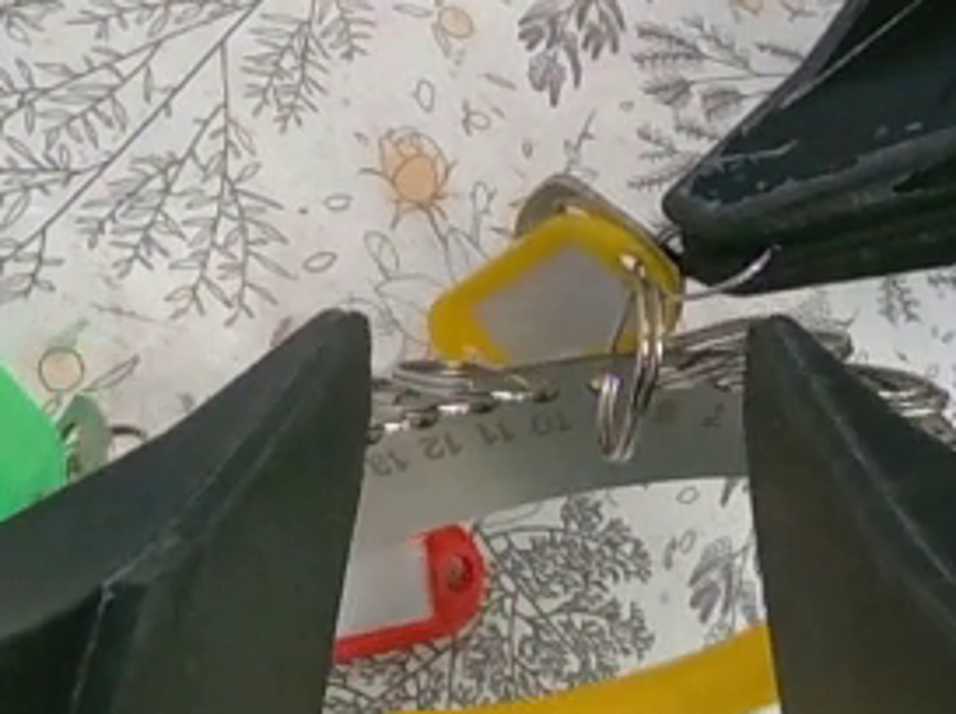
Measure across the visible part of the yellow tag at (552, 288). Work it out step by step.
True size ≈ 1.8 cm
Opposite edges: (543, 222), (562, 354)
Size in pixels = sqrt((562 - 543)^2 + (354 - 222)^2) = 133 px
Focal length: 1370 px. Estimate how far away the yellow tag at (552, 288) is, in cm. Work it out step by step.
Distance from the camera = focal length * true size / size in pixels = 1370 * 1.8 / 133 = 18.5 cm
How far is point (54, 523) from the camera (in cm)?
8.9
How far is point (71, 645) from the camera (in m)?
0.065
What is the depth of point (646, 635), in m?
0.271
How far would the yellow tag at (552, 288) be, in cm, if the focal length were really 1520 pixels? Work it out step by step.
Distance from the camera = focal length * true size / size in pixels = 1520 * 1.8 / 133 = 20.6 cm
